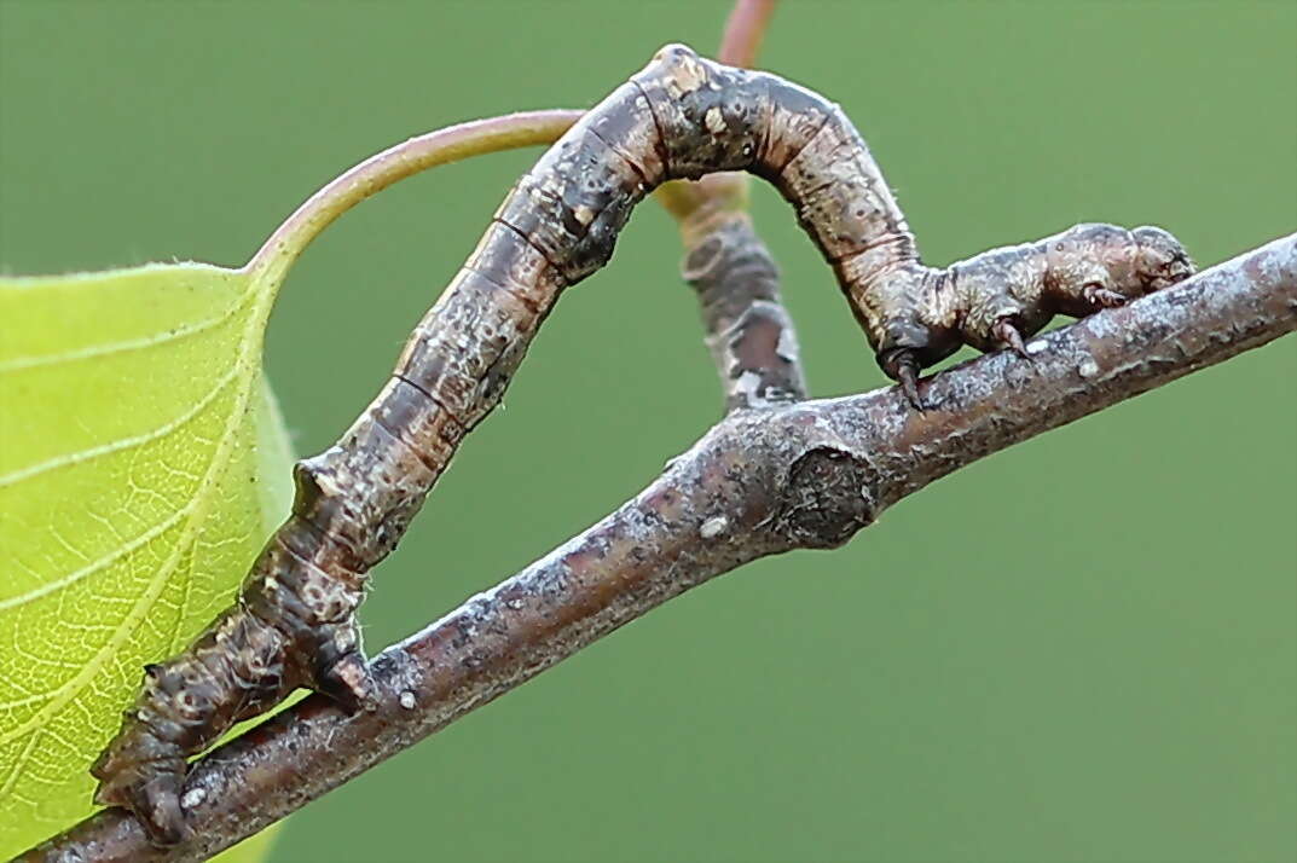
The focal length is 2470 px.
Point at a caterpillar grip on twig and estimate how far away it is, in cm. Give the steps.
Location: (513, 311)
Endpoints: (92, 770), (1158, 232)
Span in pixels = √((1158 - 92)² + (770 - 232)²) = 1194 px
Real span ≈ 3.2 cm
Depth = focal length × real span / span in pixels = 2470 × 3.2 / 1194 = 6.6 cm
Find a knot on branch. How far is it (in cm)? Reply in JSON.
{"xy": [827, 498], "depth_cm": 6.2}
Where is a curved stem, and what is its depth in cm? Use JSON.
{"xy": [404, 169], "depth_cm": 6.4}
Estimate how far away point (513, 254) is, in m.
0.07
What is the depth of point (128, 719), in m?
0.06
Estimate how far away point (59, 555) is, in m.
0.06
